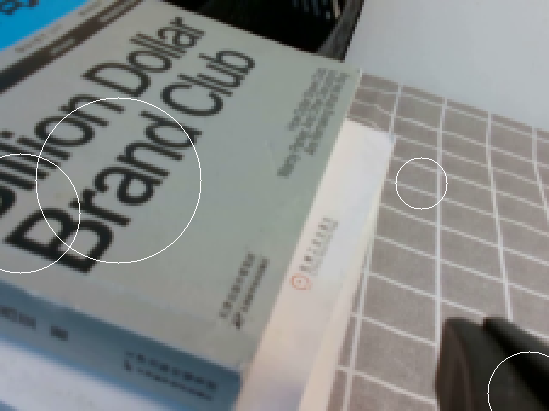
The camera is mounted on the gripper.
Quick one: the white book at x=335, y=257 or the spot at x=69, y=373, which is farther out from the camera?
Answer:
The white book at x=335, y=257.
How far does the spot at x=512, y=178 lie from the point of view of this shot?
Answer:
47.0 centimetres.
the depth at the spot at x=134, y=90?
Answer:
18.8 centimetres.
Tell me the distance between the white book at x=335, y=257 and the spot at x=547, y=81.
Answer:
45.0 centimetres.
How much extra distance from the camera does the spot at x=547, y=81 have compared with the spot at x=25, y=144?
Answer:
36.7 centimetres.
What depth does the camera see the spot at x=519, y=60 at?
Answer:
51.7 centimetres.
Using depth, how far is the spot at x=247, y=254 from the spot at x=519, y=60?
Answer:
48.1 centimetres.
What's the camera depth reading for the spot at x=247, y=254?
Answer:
14.1 centimetres.
